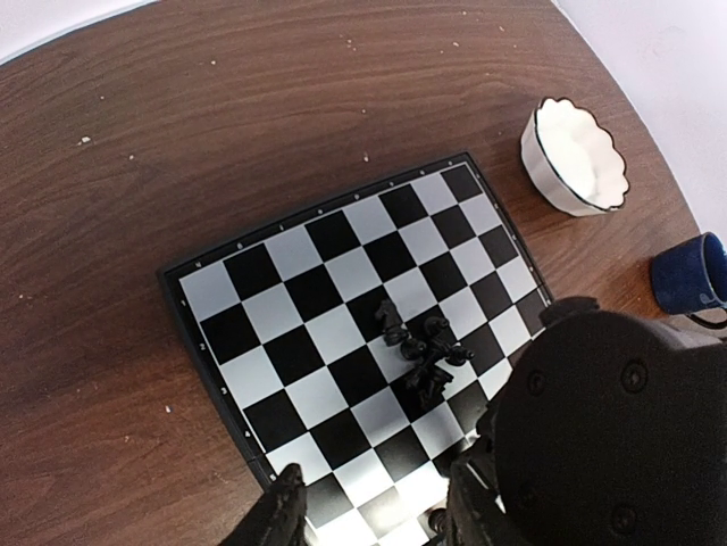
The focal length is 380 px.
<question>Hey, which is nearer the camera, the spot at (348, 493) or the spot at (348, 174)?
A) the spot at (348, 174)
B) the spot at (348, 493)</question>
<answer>B</answer>
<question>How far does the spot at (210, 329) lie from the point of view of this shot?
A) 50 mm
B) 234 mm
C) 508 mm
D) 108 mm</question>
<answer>B</answer>
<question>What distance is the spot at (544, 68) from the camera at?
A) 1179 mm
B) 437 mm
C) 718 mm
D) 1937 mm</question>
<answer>B</answer>
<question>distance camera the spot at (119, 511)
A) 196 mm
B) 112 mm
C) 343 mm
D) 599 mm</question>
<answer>A</answer>
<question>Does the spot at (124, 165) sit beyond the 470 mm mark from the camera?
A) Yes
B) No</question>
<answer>B</answer>
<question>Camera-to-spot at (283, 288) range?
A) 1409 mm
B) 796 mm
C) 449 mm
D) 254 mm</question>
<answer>D</answer>
